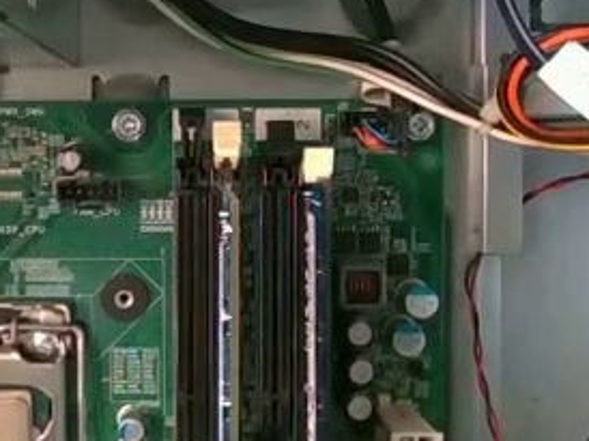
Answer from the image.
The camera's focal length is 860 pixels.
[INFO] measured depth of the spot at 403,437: 201 mm
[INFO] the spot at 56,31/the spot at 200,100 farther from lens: the spot at 200,100
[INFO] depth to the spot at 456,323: 232 mm
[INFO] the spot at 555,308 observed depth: 242 mm
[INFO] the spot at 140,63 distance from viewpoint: 216 mm
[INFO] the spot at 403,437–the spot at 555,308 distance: 66 mm
